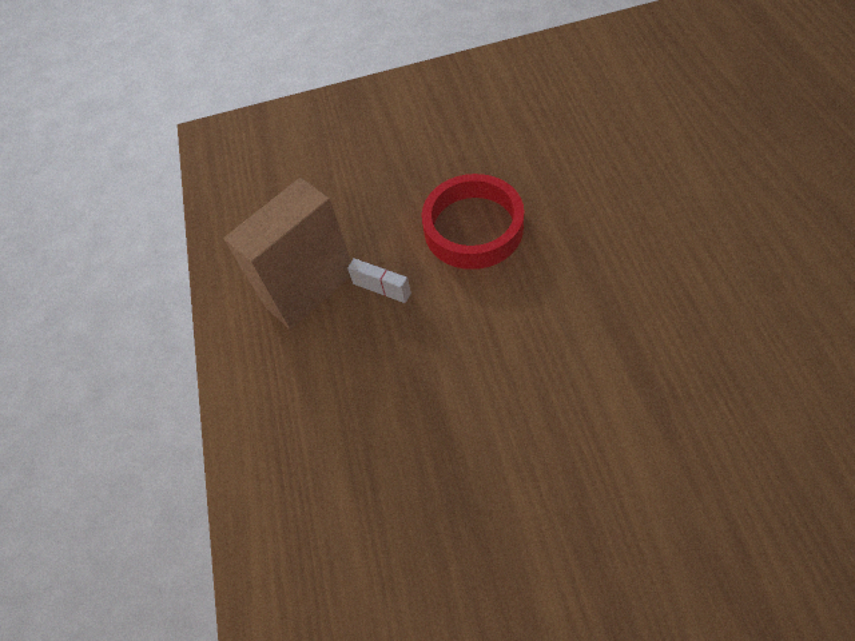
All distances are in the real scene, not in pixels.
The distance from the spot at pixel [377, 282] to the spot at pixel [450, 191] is 0.121m.
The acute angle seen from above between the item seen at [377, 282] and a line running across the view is 26°.
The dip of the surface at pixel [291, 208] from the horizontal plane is 0°.
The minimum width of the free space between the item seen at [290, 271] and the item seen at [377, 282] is 0.004m.
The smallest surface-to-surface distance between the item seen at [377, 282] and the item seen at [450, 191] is 0.044m.
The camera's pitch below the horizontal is 59°.
